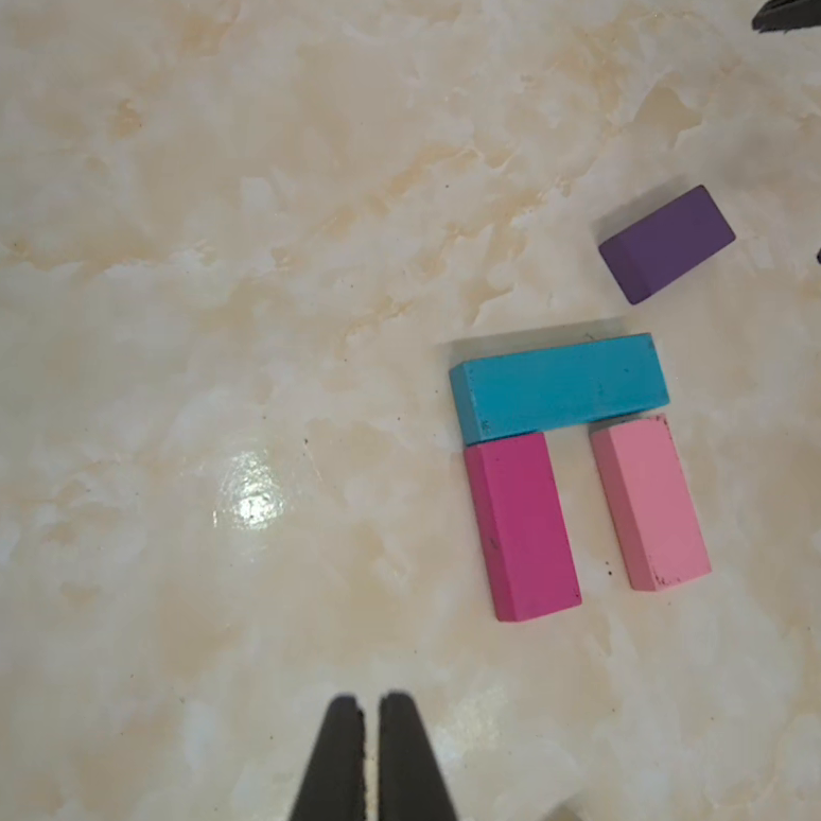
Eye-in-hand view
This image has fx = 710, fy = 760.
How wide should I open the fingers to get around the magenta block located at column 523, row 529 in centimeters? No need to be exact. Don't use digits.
Three centimetres.
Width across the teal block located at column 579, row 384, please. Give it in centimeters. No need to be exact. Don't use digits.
Three centimetres.
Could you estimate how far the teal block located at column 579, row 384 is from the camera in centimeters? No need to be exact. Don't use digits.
Twenty-eight centimetres.
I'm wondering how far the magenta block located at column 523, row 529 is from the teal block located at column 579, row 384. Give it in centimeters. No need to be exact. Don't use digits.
Six centimetres.
